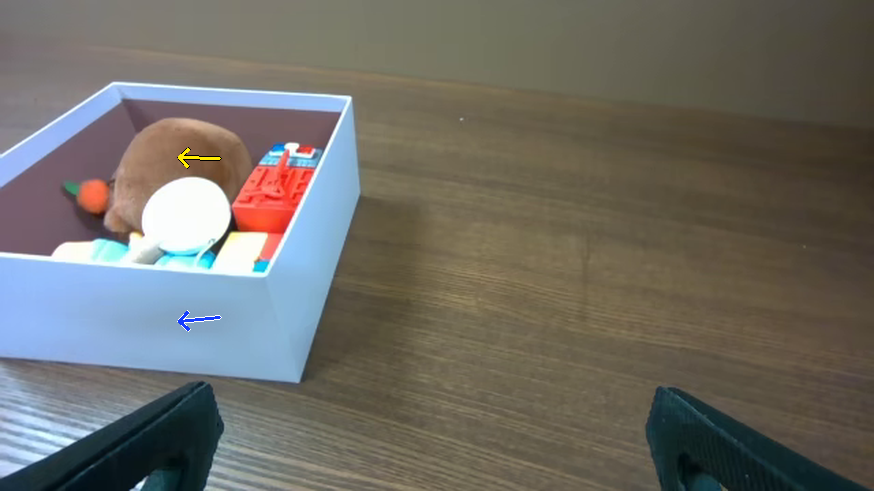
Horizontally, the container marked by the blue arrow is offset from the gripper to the left.
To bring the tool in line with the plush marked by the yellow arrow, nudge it left.
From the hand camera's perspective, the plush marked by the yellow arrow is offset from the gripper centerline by 4 millimeters up.
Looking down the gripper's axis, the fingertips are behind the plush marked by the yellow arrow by 209 millimeters.
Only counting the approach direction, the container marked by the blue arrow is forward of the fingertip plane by 113 millimeters.
